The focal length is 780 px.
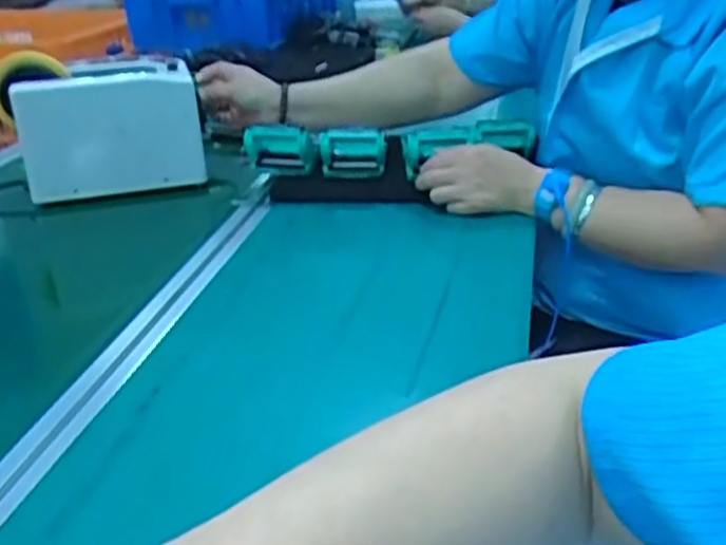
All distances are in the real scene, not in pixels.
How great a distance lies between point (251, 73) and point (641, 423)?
33.12 inches

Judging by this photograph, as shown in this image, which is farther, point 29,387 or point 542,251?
point 29,387

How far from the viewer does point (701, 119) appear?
0.781 metres

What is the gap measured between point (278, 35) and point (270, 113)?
83.9 cm

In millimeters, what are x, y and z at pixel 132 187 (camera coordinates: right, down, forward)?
(-301, -111, 1015)

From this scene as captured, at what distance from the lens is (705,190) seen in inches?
30.34

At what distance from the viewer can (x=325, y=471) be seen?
318mm

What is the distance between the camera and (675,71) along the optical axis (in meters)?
0.819

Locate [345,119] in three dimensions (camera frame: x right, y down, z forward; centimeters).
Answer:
(-2.9, -25.6, 130.6)

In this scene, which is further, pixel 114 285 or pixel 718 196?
pixel 114 285

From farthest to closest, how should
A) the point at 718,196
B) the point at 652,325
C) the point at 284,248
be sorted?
1. the point at 652,325
2. the point at 284,248
3. the point at 718,196

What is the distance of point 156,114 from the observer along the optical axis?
0.990m

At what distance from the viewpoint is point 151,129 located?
0.997 meters

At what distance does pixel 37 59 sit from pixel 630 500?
88.5 centimetres

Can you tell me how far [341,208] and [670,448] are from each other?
2.228 ft

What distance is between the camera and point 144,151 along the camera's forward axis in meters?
1.004

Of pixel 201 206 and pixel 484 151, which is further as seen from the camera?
pixel 201 206

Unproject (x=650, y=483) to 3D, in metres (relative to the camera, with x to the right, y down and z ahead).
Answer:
(0.108, 0.079, 0.291)

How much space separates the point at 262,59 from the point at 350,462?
1.509 meters

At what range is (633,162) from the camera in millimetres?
855

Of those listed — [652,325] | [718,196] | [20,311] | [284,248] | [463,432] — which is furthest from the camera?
[20,311]

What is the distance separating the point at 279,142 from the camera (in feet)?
3.172

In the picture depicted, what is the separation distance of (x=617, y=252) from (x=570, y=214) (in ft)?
0.216
